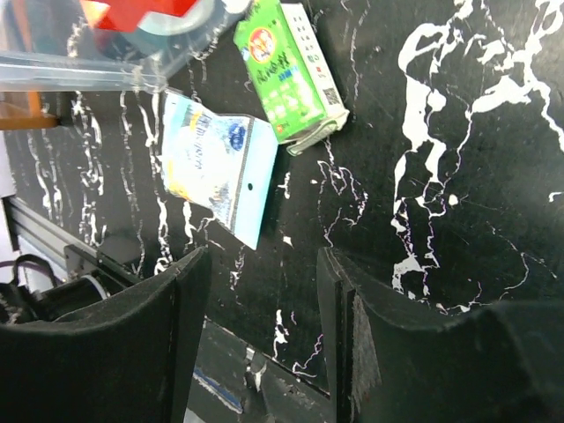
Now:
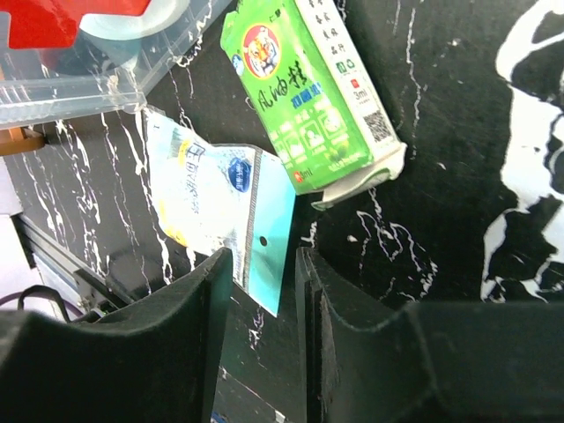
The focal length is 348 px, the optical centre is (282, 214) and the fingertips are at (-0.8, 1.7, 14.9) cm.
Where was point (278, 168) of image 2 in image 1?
[266, 130]
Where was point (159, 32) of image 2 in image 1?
[184, 33]
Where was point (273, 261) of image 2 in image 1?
[256, 202]
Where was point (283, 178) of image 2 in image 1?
[268, 137]
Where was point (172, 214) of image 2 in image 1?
[178, 172]
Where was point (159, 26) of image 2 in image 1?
[183, 29]
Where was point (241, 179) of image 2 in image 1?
[237, 140]
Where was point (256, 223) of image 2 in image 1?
[245, 174]
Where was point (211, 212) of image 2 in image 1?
[212, 167]
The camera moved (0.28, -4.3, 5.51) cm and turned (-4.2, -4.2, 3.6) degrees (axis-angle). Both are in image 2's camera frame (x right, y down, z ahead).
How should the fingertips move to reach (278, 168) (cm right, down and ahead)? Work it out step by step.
In image 1: (266, 130)
Lens distortion: small
Corrected for the turn = (266, 130) rotated by (4.2, 4.2, -3.6) degrees = (285, 103)
Parallax in y = 103 - 168 = -65 px
Pixels from centre = 103 - 214 = -111 px
Depth = (focal length * move down - pixels from centre * move ahead) / parallax = (348 * (-4.3) - (-111) * 5.51) / (-65) = (-1496.4 - (-611.61)) / (-65) = -884.79 / (-65) = 13.6 cm
Right of the camera = (x - centre x) * depth / focal length = (278 - 282) * 13.6 / 348 = -0.2 cm
Down from the camera = (y - centre y) * depth / focal length = (168 - 214) * 13.6 / 348 = -1.8 cm
Offset = (right, down, depth) - fingertips = (-0.2, -1.8, 13.6) - (-0.8, 1.7, 14.9) = (0.6, -3.5, -1.3) cm
Between the fingers? no
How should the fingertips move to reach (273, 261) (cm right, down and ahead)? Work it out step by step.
In image 1: (256, 202)
Lens distortion: small
Corrected for the turn = (256, 202) rotated by (4.2, 4.2, -3.6) degrees = (280, 177)
Parallax in y = 177 - 261 = -84 px
Pixels from centre = 177 - 214 = -37 px
Depth = (focal length * move down - pixels from centre * move ahead) / parallax = (348 * (-4.3) - (-37) * 5.51) / (-84) = (-1496.4 - (-203.87)) / (-84) = -1292.53 / (-84) = 15.4 cm
Right of the camera = (x - centre x) * depth / focal length = (273 - 282) * 15.4 / 348 = -0.4 cm
Down from the camera = (y - centre y) * depth / focal length = (261 - 214) * 15.4 / 348 = 2.1 cm
Offset = (right, down, depth) - fingertips = (-0.4, 2.1, 15.4) - (-0.8, 1.7, 14.9) = (0.4, 0.4, 0.5) cm
Between the fingers? yes
